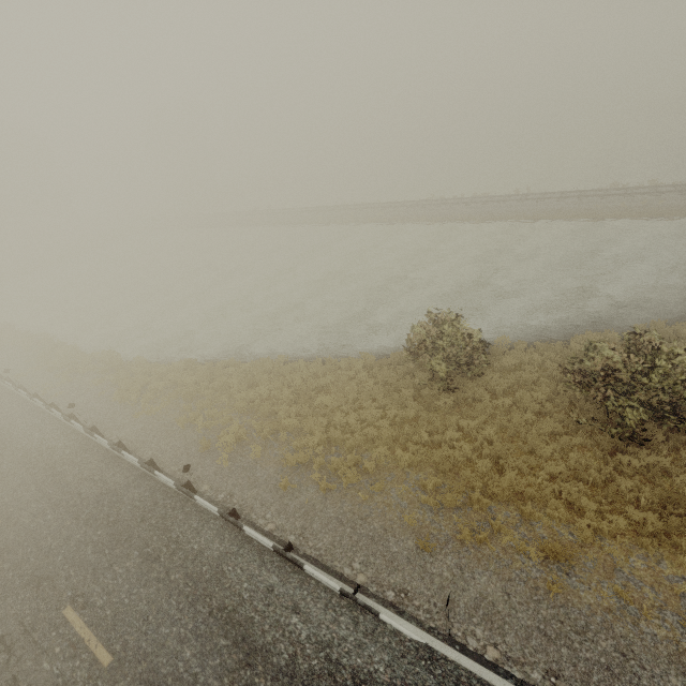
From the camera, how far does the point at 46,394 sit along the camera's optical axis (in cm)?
1831

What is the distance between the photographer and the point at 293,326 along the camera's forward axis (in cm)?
2039

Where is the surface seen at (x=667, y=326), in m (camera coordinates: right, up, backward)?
(12.43, 0.64, -13.15)

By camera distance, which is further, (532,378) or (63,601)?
(532,378)

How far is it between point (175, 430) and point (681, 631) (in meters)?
15.4

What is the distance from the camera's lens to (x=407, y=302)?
2006 cm

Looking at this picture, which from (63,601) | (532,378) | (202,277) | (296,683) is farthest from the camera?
(202,277)

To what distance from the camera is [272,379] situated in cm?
1582

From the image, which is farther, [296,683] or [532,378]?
[532,378]

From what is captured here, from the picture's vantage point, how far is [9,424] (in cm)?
1620

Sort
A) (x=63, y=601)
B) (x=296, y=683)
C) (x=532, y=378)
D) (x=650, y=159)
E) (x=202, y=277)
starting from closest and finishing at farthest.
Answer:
(x=296, y=683) < (x=63, y=601) < (x=532, y=378) < (x=202, y=277) < (x=650, y=159)

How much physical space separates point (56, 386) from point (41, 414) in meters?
2.85

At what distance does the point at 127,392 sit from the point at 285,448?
29.4ft

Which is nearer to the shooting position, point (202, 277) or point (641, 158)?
point (202, 277)

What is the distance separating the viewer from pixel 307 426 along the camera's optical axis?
1257cm

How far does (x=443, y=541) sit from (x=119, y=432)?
1347 centimetres

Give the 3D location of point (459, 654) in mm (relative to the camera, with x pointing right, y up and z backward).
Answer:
(2282, -6110, -6730)
